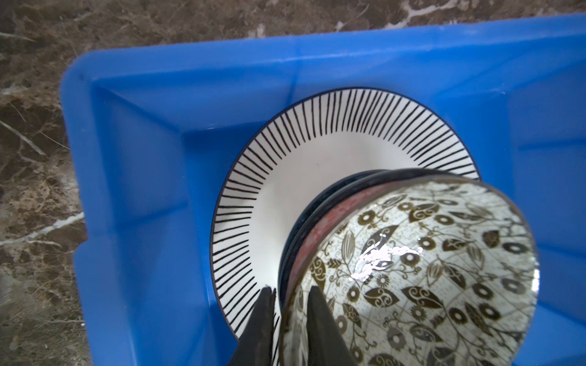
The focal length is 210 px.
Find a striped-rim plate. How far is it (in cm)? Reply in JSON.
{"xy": [286, 152], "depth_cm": 15.2}
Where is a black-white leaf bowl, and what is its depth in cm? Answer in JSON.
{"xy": [428, 253], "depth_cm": 12.5}
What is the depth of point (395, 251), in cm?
13.1
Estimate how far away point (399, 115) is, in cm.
14.9
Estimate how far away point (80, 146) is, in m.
0.09
